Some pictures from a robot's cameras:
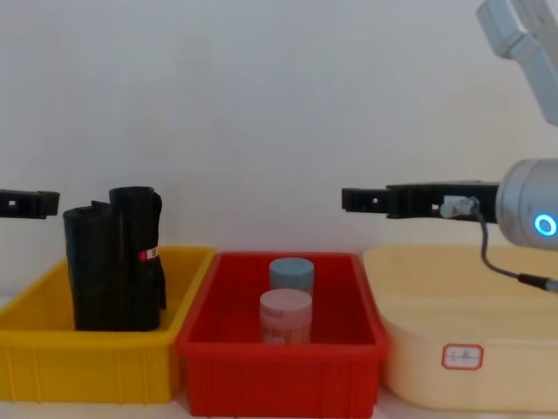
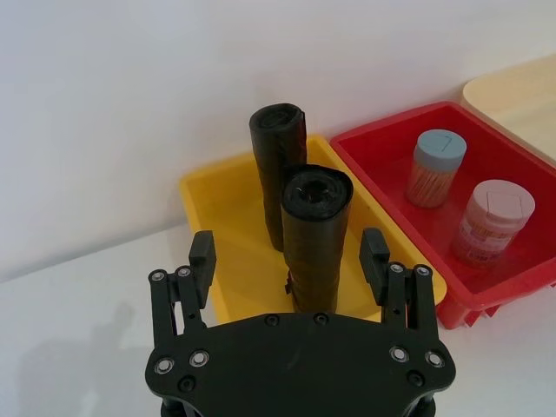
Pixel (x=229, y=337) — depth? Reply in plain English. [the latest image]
Relative to the camera, pixel (x=229, y=337) sits at a depth of 11.9 centimeters.
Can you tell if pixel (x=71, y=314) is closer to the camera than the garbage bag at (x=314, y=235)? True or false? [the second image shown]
false
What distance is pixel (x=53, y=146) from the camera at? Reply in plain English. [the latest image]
Pixel (x=53, y=146) appears at a camera distance of 30.8 centimeters.
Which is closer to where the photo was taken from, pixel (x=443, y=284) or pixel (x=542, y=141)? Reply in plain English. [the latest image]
Between pixel (x=542, y=141) and pixel (x=443, y=284), the nearer to the camera turns out to be pixel (x=443, y=284).
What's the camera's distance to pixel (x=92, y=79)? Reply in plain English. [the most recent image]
The camera sees pixel (x=92, y=79) at a depth of 27.9 centimeters.
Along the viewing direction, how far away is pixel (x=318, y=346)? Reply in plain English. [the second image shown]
Pixel (x=318, y=346) is at a depth of 11.4 centimeters.
